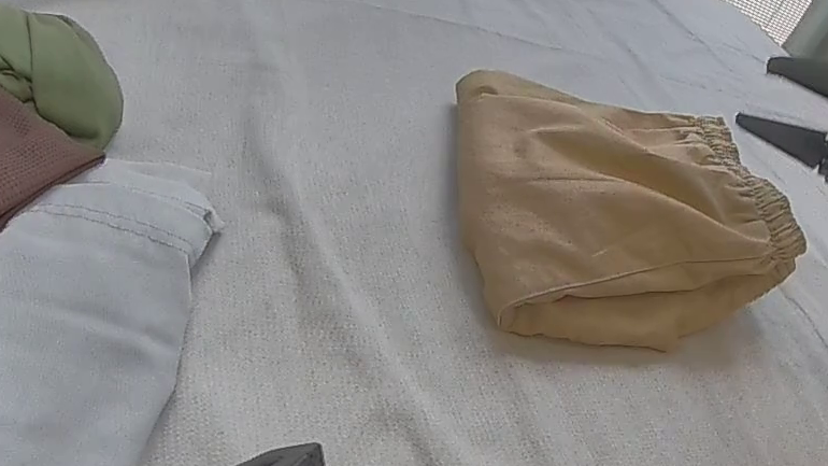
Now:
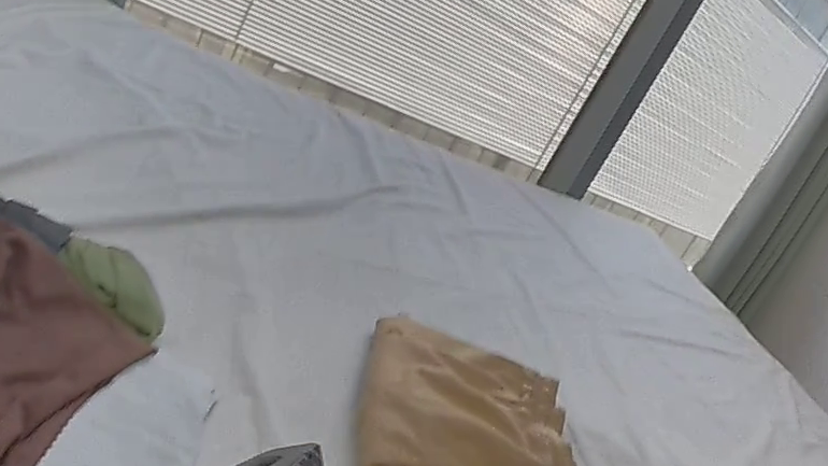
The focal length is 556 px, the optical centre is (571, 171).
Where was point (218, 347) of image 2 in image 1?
[219, 142]
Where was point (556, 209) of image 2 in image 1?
out of view
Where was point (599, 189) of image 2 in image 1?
out of view
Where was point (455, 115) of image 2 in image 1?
out of view
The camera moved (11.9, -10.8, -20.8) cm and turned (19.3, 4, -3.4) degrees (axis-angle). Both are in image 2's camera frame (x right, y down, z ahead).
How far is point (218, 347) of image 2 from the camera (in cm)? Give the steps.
In image 1: (219, 142)
Lens distortion: too large to triangulate
Estimated depth: about 48.3 cm
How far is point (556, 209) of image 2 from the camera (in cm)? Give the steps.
In image 1: out of view, so can't triangulate
Estimated depth: about 154.5 cm
